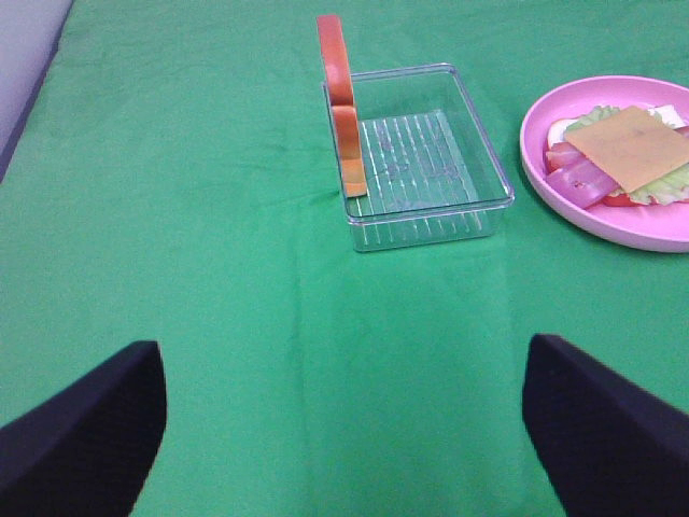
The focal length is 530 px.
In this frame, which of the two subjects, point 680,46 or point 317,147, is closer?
point 317,147

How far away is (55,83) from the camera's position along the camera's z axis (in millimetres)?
622

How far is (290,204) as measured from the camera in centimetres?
48.6

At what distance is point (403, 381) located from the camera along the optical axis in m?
0.37

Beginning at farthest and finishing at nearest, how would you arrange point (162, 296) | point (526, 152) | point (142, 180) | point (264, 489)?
1. point (142, 180)
2. point (526, 152)
3. point (162, 296)
4. point (264, 489)

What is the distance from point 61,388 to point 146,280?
99 millimetres

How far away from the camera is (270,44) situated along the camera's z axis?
0.66 metres

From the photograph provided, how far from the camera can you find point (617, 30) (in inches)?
25.06

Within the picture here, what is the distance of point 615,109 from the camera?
497 millimetres

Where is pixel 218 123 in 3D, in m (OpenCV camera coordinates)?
(-0.132, -0.118, 0.564)

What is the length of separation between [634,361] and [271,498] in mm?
263

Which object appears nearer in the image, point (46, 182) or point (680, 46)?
point (46, 182)

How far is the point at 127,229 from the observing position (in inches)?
18.73

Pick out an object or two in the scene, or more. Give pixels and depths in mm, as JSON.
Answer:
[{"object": "bread", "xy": [341, 102], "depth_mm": 409}]

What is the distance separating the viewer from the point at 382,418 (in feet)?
1.17

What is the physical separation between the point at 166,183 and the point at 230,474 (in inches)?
11.06

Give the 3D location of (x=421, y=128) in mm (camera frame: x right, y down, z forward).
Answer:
(81, -108, 542)

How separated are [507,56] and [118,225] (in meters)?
0.46
